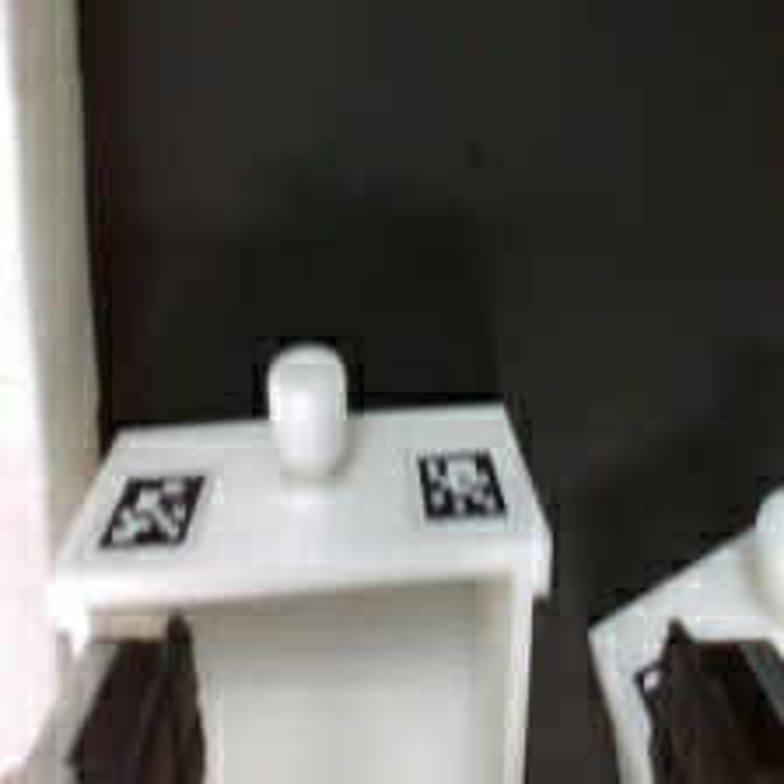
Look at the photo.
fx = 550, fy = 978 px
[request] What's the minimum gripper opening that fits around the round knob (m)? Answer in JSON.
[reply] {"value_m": 0.018}
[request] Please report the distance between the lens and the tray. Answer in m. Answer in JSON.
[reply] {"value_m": 0.126}
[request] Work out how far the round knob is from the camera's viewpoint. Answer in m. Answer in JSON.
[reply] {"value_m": 0.133}
